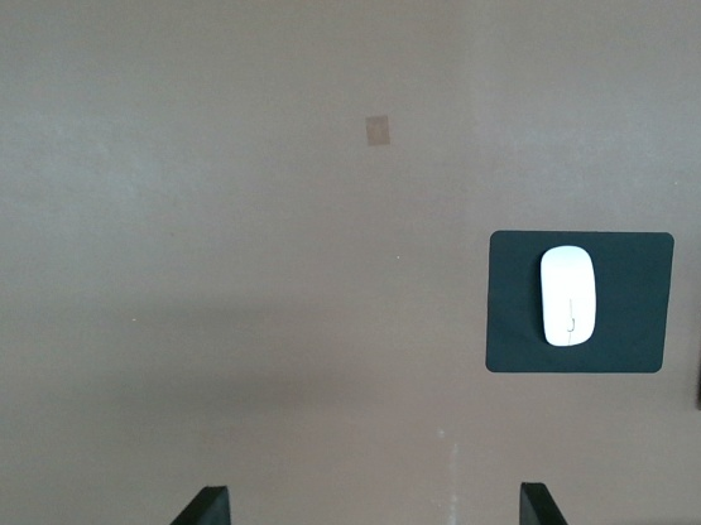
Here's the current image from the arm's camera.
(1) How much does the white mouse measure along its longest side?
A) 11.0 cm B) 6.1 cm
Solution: A
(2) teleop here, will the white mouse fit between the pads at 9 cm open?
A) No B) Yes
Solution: B
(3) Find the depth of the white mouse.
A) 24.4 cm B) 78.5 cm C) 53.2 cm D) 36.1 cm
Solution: C
